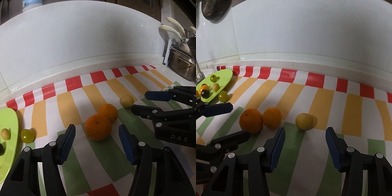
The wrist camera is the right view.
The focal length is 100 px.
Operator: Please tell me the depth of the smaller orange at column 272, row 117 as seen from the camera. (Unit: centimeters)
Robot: Around 15.6 cm.
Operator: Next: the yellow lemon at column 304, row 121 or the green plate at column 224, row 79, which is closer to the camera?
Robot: The yellow lemon.
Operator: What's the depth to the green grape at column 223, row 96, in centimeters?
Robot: Around 21.7 cm.
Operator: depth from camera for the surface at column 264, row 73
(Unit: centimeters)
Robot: Around 29.6 cm.
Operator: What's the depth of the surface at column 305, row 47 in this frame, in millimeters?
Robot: Around 239 mm.
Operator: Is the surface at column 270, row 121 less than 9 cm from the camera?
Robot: No.
